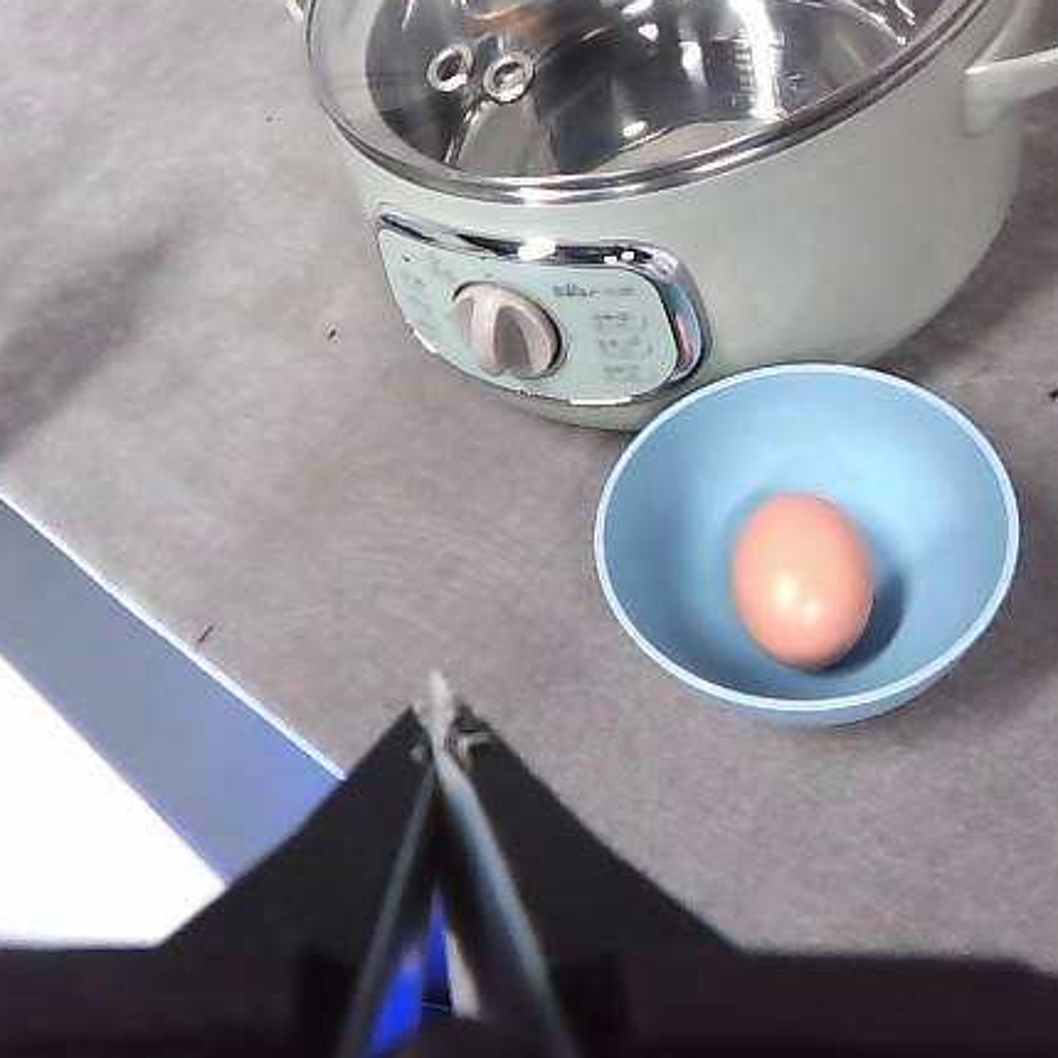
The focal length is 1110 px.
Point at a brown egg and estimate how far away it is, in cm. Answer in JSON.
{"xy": [802, 578], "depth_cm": 34.3}
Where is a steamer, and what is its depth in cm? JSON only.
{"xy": [817, 223], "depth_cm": 33.2}
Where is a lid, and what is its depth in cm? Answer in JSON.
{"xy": [620, 30], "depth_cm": 47.1}
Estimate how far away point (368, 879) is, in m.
0.088
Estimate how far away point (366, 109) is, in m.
0.396
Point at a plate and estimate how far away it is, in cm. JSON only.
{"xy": [644, 521], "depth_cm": 37.0}
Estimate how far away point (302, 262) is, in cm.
55.1
